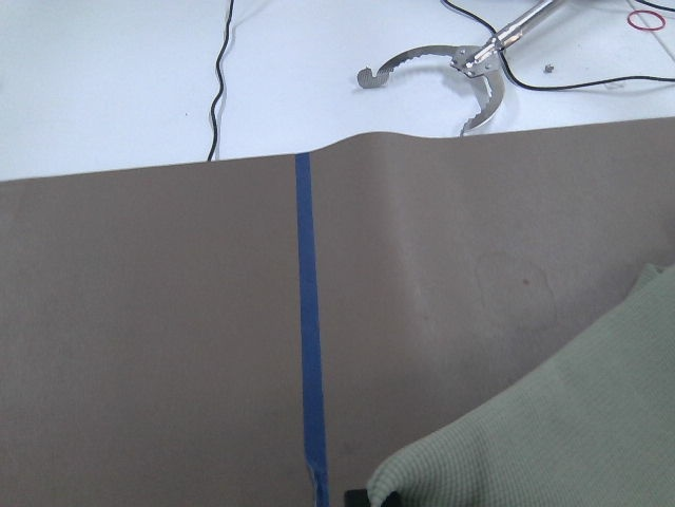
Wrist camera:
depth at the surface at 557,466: 0.199m
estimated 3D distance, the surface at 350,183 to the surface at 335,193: 0.013m
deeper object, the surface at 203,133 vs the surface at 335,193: the surface at 203,133
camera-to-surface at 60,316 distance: 0.279m
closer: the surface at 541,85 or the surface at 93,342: the surface at 93,342
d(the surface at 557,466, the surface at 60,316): 0.264m
